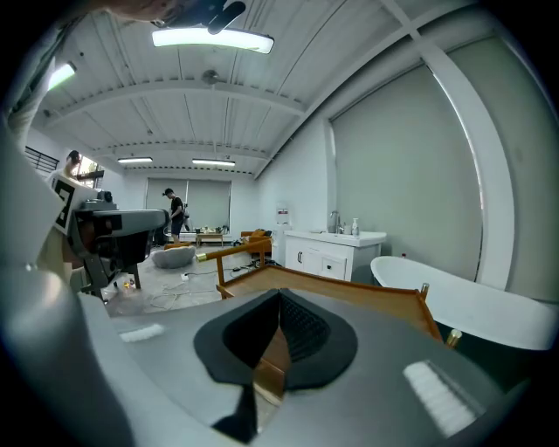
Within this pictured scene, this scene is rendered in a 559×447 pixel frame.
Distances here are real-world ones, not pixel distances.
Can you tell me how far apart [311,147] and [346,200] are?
44.79 inches

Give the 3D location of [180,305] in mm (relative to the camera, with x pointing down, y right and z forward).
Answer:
(883, -1085, 1113)

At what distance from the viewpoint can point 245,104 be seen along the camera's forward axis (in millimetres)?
1821

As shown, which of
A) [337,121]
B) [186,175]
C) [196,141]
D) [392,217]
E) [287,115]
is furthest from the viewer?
[186,175]

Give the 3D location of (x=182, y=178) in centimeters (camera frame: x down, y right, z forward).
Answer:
(-184.8, -388.9, 442.6)

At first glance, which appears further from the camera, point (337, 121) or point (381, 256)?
point (337, 121)

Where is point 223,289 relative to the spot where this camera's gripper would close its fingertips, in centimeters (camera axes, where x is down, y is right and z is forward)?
(17.8, -19.4, 31.6)

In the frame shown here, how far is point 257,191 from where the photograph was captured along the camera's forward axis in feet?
17.968

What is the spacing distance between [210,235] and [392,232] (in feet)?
15.369

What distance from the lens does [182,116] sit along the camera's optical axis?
1.837 meters

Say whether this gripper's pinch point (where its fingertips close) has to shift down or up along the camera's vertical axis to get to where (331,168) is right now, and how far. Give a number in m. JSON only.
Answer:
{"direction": "up", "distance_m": 0.887}

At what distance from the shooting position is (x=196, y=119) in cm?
200.3

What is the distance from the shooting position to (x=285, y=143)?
3.030 m

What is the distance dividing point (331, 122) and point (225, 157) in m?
3.372

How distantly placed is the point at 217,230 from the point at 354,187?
4947 millimetres

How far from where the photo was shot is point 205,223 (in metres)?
5.030

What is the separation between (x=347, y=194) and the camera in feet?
5.396

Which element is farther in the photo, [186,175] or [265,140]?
[186,175]

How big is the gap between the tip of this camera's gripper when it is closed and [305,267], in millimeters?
1351

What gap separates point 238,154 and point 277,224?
234.0 cm

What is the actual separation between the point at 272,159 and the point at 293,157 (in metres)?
1.401

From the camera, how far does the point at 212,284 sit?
5.664ft

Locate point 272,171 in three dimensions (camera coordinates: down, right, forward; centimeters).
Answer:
(-159.9, -19.5, 380.0)

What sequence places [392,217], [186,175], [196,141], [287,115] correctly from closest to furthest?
1. [392,217]
2. [287,115]
3. [196,141]
4. [186,175]

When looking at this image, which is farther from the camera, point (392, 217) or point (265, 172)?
point (265, 172)

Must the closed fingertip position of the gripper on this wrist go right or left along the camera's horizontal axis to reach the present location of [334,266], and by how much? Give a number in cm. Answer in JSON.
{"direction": "right", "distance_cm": 44.3}

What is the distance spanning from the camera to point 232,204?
17.033 feet
